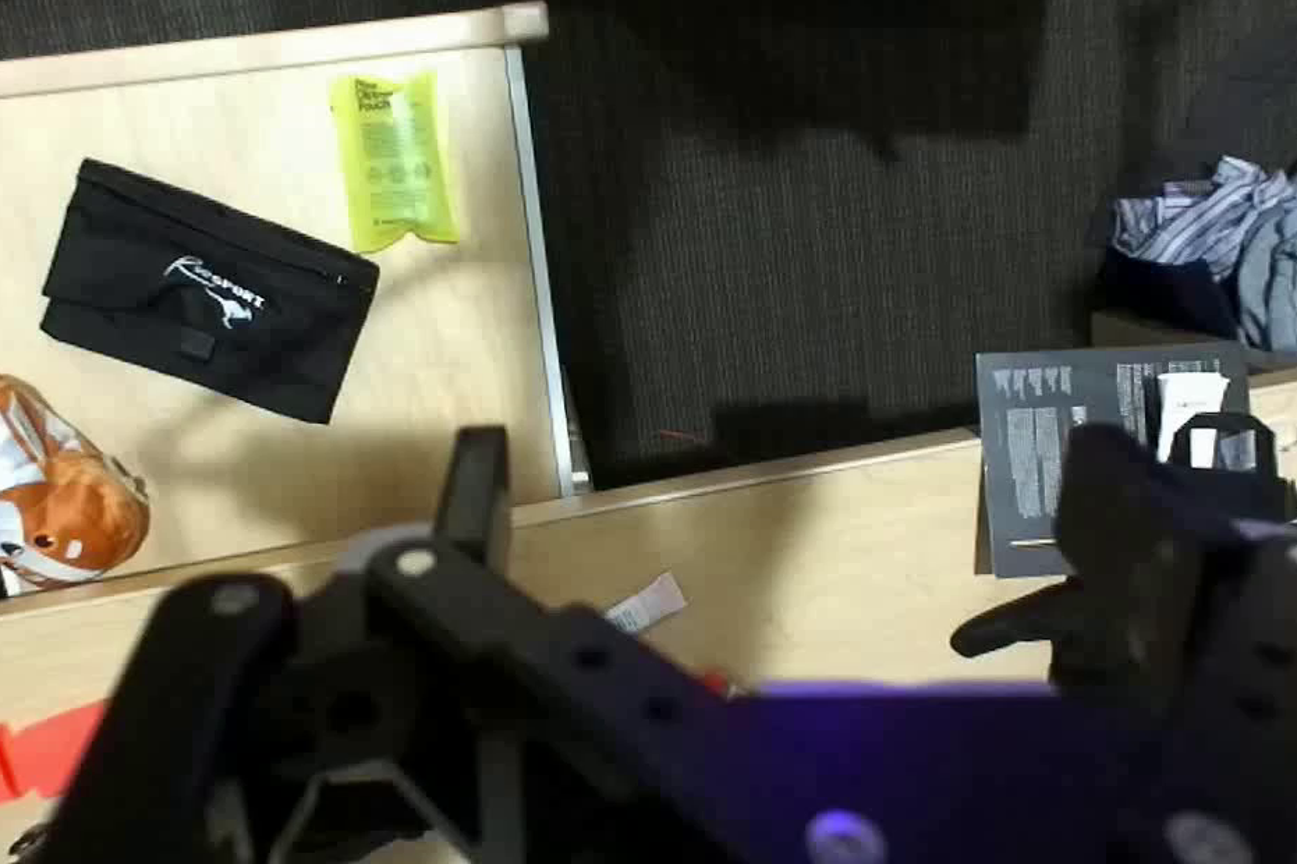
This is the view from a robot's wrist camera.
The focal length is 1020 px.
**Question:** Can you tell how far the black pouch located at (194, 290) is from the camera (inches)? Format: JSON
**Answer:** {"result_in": 22.5}

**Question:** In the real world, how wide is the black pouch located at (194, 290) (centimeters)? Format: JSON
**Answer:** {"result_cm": 10.1}

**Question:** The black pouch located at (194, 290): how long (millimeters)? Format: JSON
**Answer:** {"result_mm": 166}

